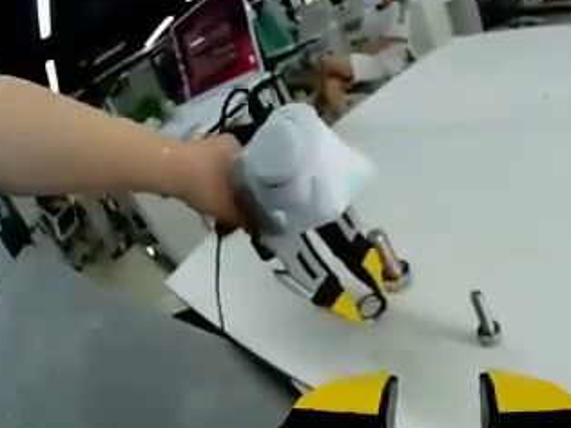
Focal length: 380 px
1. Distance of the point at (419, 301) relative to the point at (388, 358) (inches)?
2.6 in
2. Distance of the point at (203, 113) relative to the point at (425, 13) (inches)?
126.1 in
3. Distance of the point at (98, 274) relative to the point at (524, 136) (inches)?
182.1 in
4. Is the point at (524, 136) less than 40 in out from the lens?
yes
